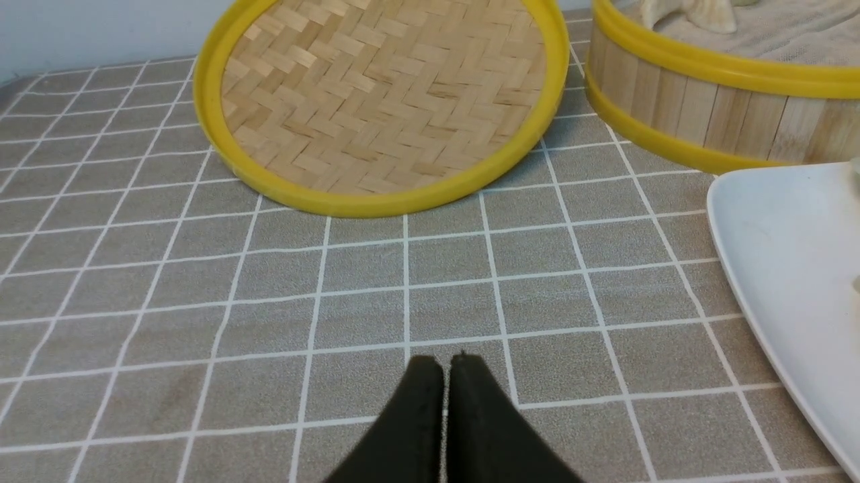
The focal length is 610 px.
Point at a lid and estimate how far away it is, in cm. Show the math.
Position in the image: (383, 100)
Endpoints: (196, 109), (557, 109)
Size in pixels = 557 - 196 = 361 px
Real size: about 24.7 cm
Distance from the camera = focal length * real size / size in pixels = 610 * 24.7 / 361 = 41.7 cm
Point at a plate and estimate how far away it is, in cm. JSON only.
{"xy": [779, 255], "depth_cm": 31.3}
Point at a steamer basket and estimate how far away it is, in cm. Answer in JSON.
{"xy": [705, 100], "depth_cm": 35.2}
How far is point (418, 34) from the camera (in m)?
0.474
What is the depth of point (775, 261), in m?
0.310
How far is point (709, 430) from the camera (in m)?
0.252
